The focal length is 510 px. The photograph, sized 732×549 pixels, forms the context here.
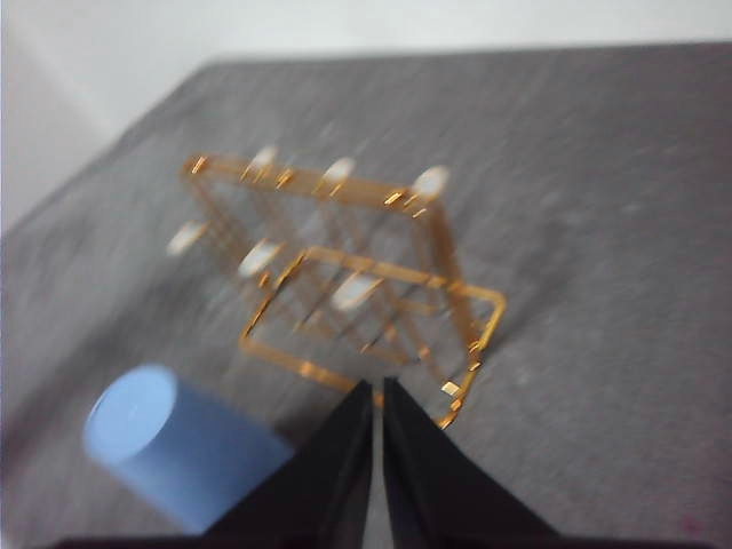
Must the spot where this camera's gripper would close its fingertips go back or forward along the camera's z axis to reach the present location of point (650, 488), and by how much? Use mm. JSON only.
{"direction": "forward", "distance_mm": 196}

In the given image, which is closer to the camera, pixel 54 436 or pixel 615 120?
pixel 54 436

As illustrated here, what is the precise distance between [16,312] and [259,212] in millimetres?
329

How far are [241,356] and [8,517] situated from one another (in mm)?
241

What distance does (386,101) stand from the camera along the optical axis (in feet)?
2.332

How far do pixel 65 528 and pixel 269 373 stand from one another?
0.204m

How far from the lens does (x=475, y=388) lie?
1.301 feet

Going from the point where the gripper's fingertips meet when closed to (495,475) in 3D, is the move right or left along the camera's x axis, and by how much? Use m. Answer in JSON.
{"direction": "right", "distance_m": 0.081}

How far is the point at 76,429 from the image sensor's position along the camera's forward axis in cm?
49.2

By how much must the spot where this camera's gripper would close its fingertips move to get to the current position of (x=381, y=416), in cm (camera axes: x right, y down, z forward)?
(0.4, 8.3, 28.0)

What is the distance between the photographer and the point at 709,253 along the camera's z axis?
0.412 metres

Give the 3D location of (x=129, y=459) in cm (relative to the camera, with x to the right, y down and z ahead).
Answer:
(-13.1, 10.0, 27.7)

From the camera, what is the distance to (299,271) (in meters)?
0.540

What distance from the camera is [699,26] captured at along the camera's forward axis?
1.908 feet

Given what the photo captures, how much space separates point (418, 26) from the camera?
2.463 feet

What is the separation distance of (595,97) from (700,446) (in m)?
0.399

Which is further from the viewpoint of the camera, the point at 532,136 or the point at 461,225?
the point at 532,136

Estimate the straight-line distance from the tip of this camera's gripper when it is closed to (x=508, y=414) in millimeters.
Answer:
279

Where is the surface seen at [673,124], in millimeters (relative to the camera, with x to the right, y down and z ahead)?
(297, -149, 517)

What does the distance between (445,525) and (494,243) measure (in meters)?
0.434

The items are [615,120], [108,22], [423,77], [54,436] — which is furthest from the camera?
[108,22]

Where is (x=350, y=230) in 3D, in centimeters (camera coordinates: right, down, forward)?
(-2.7, -4.6, 55.6)

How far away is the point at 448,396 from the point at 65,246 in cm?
59.0

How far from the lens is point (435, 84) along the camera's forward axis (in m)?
0.703

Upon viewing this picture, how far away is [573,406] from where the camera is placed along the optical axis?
1.199ft

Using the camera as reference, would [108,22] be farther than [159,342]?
Yes

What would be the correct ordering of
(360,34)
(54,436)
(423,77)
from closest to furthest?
(54,436), (423,77), (360,34)
